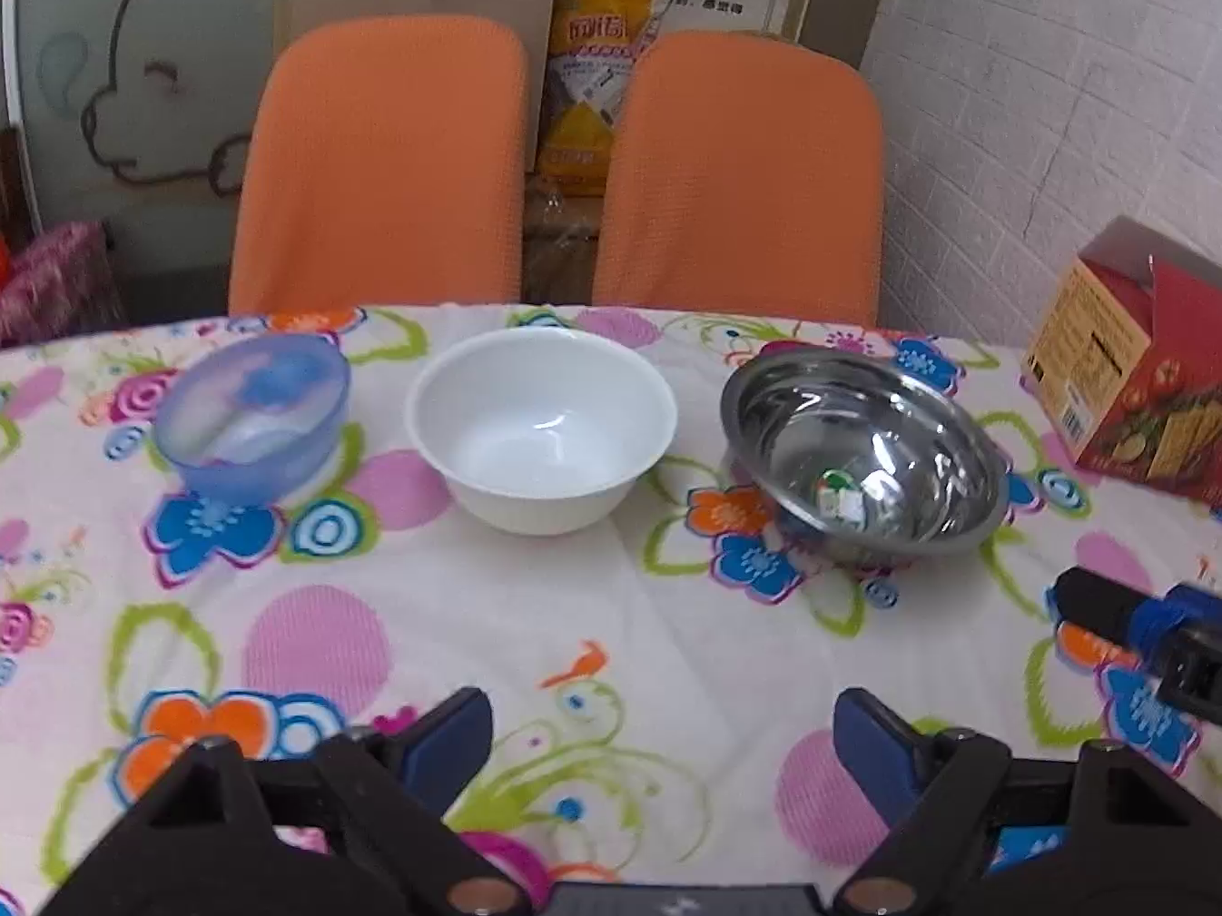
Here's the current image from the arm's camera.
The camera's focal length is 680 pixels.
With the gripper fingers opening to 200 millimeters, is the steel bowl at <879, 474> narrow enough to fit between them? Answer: Yes
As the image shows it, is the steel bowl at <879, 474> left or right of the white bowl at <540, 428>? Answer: right
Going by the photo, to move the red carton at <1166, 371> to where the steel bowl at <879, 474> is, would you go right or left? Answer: left
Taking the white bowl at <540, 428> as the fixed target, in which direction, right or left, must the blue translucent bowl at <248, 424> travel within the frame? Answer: right
